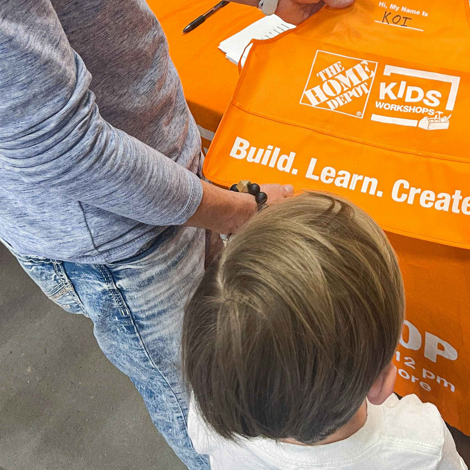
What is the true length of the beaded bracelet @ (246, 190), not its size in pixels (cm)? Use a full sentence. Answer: Taking its longest dimension, the beaded bracelet @ (246, 190) measures about 8.2 cm.
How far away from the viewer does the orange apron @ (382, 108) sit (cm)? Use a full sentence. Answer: The orange apron @ (382, 108) lies at roughly 106.3 cm from the camera.
